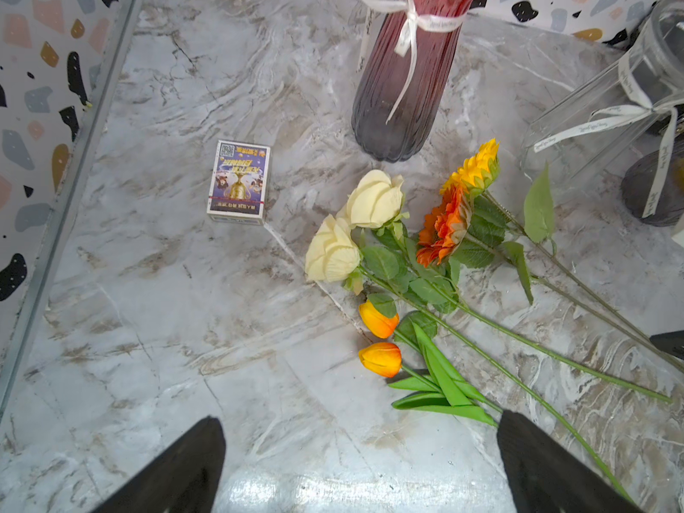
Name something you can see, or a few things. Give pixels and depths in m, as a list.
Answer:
- printed box [238,182]: 0.344 m
- orange daisy [445,226]: 0.303 m
- tulip leaves [440,377]: 0.300 m

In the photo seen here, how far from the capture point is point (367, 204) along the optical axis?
1.072 feet

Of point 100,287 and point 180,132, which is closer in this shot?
point 100,287

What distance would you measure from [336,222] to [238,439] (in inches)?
8.96

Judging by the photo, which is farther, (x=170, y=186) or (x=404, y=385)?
(x=170, y=186)

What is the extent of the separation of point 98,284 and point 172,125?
0.192 metres

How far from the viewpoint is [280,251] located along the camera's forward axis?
34.5 centimetres

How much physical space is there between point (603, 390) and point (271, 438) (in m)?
0.402

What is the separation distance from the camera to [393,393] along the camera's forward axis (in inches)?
12.33

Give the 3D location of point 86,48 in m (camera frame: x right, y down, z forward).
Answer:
(-0.340, -0.260, 0.420)

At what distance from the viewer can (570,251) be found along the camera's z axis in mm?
379

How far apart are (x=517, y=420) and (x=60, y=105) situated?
555mm

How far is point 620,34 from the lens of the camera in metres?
0.501

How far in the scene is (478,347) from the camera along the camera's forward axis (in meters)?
0.333

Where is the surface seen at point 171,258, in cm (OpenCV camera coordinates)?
(-18.6, 0.3, 33.1)

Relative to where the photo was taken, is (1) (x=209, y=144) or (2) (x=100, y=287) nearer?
(2) (x=100, y=287)

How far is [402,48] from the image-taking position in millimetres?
251

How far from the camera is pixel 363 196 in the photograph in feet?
1.065
